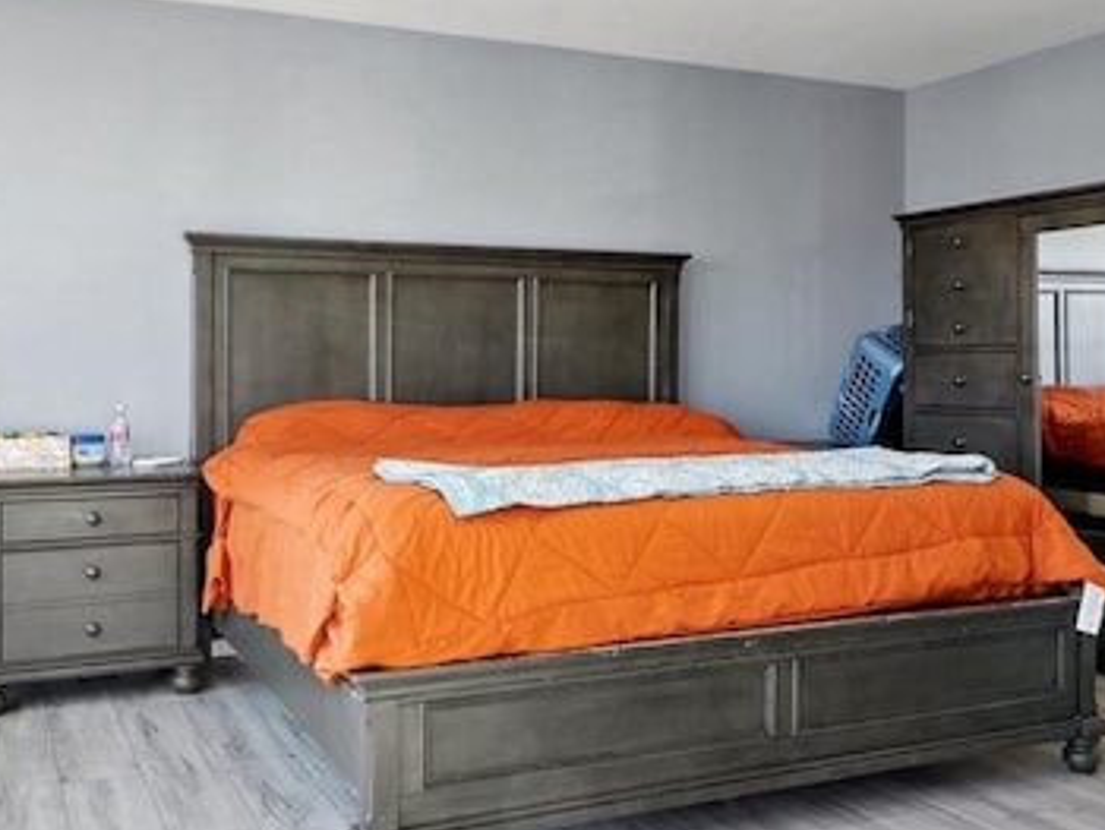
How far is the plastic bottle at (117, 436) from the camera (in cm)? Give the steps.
Edges: (118, 404), (118, 468)
True size ≈ 21.9 cm
Size in pixels = 468 - 404 = 64 px
Focal length ≈ 1210 px
Depth = focal length * true size / size in pixels = 1210 * 21.9 / 64 = 414.0 cm
